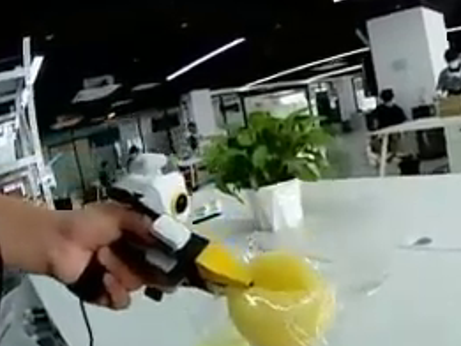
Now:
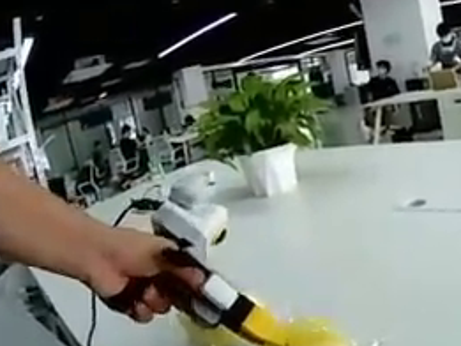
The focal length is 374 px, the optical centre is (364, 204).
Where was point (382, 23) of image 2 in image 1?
[389, 49]
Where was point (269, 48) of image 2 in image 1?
[276, 73]
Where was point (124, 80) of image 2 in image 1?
[133, 101]
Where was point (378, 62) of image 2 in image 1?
[384, 91]
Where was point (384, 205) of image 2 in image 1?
[389, 240]
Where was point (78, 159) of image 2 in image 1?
[85, 179]
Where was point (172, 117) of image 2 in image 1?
[179, 139]
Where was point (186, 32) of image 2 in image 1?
[195, 56]
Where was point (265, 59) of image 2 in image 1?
[273, 83]
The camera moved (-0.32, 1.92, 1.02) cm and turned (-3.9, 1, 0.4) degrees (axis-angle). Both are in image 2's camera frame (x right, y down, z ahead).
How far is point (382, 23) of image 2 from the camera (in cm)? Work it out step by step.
Same point in image 1: (389, 49)
Lens distortion: too large to triangulate
Depth ≈ 503.5 cm
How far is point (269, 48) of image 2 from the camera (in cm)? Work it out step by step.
Same point in image 1: (276, 73)
Lens distortion: too large to triangulate
Depth ≈ 537.6 cm
